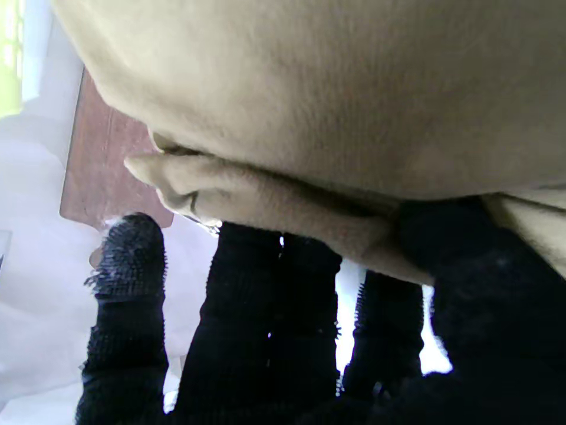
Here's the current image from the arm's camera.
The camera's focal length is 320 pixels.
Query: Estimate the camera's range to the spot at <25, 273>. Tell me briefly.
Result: About 385mm from the camera.
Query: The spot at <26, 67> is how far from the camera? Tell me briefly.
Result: Looks like 353mm.
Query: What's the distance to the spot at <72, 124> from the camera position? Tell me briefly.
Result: Around 394mm.
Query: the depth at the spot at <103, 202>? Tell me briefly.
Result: Close to 435mm.
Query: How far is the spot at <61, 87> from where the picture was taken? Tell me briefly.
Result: Approximately 380mm.
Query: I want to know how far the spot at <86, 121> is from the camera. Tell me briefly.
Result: About 404mm from the camera.
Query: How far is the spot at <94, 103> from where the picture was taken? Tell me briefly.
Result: 406mm or so.
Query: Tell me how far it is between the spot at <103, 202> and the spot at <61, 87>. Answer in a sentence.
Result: It comes to 147mm.
